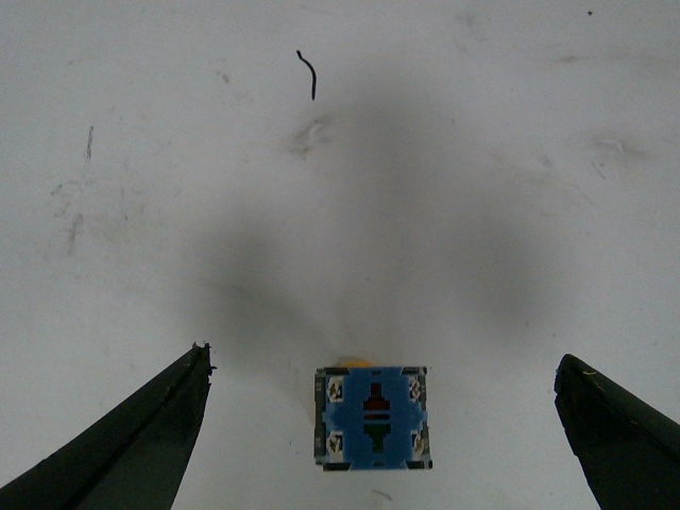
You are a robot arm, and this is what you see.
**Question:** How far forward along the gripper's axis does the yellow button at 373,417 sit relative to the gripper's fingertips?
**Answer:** 0.8 cm

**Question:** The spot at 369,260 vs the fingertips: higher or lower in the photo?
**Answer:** higher

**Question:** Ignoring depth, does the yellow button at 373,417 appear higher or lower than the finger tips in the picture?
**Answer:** lower

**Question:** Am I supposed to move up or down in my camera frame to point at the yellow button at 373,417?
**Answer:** down

